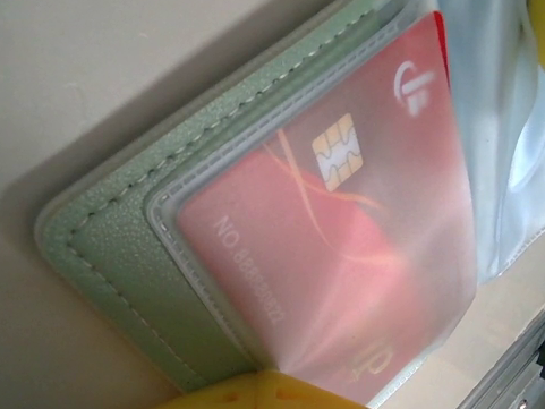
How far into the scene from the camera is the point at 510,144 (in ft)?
0.384

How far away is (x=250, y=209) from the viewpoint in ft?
0.210

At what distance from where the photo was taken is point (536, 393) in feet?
1.195

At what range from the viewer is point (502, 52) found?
0.323 ft

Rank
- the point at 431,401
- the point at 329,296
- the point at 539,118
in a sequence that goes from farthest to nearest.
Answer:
the point at 431,401, the point at 539,118, the point at 329,296

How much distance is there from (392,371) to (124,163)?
93 mm

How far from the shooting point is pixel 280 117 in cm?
6.3

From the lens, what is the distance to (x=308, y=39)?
0.064 meters

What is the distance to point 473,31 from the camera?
0.091 meters

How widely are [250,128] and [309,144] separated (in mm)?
11

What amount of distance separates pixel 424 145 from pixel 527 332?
0.733 ft

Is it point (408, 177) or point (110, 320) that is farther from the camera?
point (408, 177)

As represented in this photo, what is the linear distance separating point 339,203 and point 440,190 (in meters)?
0.029

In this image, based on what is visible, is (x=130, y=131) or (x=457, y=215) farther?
(x=457, y=215)

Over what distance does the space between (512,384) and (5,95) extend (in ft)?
1.067

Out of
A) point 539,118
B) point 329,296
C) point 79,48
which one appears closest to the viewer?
point 79,48

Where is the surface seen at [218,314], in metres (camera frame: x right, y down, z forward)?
(-0.009, 0.017, 0.069)

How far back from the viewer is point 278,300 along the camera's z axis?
0.074m

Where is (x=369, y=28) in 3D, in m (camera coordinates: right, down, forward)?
(0.015, -0.027, 0.069)

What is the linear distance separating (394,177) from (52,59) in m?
0.058

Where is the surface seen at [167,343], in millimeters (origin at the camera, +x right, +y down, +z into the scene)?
(-16, 22, 67)

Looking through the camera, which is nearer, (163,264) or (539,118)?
(163,264)

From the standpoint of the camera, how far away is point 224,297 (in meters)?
0.068
